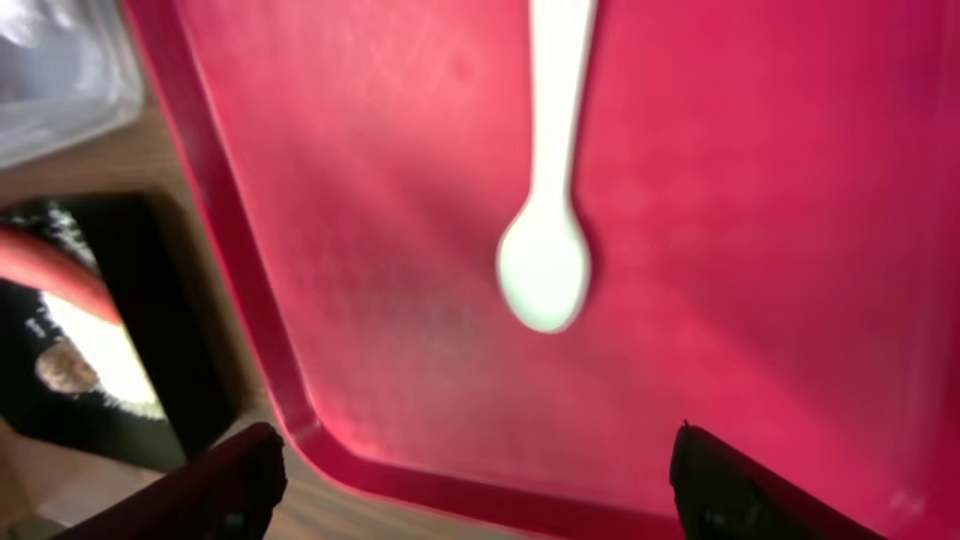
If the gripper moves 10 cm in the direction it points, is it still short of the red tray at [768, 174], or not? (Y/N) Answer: N
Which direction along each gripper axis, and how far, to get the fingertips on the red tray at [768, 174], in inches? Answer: right by 3.4 in / up by 1.5 in / forward by 2.8 in
